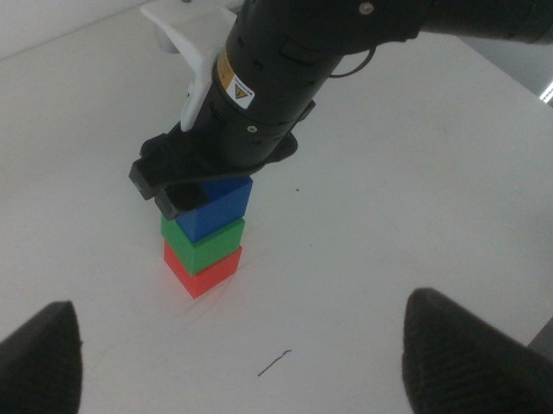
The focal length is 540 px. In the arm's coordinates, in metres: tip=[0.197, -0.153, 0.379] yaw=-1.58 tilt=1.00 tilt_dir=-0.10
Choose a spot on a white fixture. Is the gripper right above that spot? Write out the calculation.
White fixture: at (188, 20)
Spot straight below the gripper: below the image
Offset right in the image ≈ -0.014 m
Offset up in the image ≈ 0.210 m
Image right, in the arm's axes = (cos(yaw), sin(yaw)) = (cos(-1.58), sin(-1.58)) = (-0.009, -1.000)
Image up, in the arm's axes = (-sin(yaw), cos(yaw)) = (1.000, -0.009)
Move = offset right · image right + offset up · image up = -0.014 · (-0.009, -1.000) + 0.210 · (1.000, -0.009) = (0.210, 0.012) m
Goal = tip + move = (0.197, -0.153) + (0.210, 0.012) = (0.407, -0.141) m
Length of the move = √(0.210² + 0.012²) = 0.210 m
Lined up (within 0.02 m)? 0.210 ≥ 0.02, so no
